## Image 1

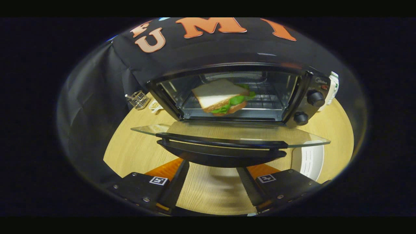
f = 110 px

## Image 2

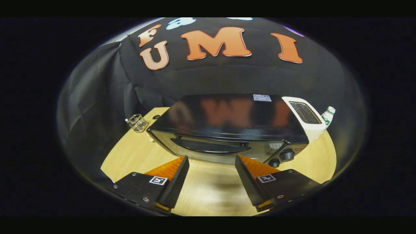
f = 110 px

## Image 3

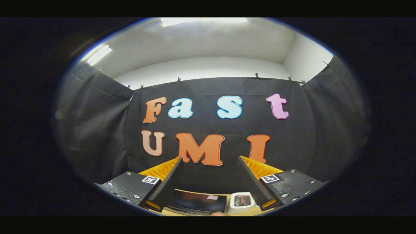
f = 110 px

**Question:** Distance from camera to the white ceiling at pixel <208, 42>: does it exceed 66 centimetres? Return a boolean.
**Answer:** True

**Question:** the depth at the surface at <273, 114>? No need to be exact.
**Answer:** Approx. 79 centimetres

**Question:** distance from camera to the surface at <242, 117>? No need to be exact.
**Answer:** Approx. 83 centimetres

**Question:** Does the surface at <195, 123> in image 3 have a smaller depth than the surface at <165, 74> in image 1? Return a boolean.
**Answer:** False

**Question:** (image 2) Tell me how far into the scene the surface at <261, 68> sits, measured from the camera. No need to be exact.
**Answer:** Approx. 50 centimetres

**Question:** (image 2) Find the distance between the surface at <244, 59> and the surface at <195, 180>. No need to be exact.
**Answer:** Approx. 70 centimetres

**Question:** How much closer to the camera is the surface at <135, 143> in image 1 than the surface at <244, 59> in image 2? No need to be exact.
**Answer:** 11 centimetres

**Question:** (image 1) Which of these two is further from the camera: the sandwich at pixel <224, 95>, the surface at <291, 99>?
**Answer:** The sandwich at pixel <224, 95>

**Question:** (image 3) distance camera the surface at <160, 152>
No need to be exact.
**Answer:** Approx. 86 centimetres

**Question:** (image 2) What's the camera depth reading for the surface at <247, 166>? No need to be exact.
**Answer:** Approx. 11 centimetres

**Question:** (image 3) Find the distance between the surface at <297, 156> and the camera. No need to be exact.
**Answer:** Approx. 66 centimetres

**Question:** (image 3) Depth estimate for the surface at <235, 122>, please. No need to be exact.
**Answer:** Approx. 82 centimetres

